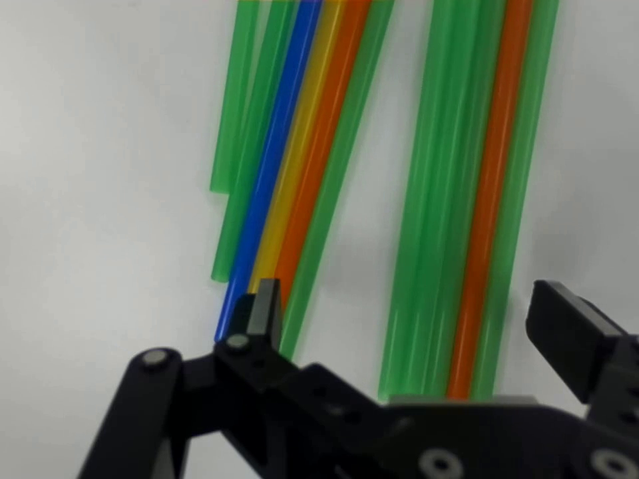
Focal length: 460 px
In this image, the depth of the yellow straw at x=299, y=146 is roughly 16.8 cm.
In camera coordinates, the blue straw at x=269, y=167 has a depth of 17.0 cm.
The estimated depth of point x=337, y=159 from the camera is 16.7 cm.
From where the picture was taken, point x=138, y=153 is about 18.0 cm away.
Seen from the camera, point x=75, y=460 lies at a depth of 20.5 cm.
Point x=446, y=257 sits 16.6 cm from the camera.
The distance from the camera to point x=363, y=364 is 17.8 cm.
